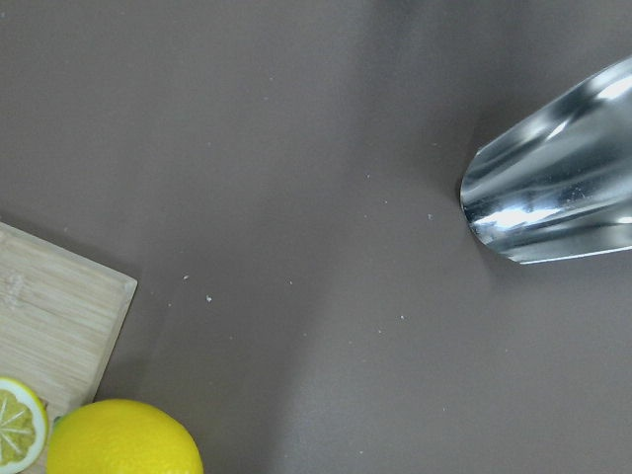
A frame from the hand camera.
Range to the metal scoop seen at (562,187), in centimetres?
24.9

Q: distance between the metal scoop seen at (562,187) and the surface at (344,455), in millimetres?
204

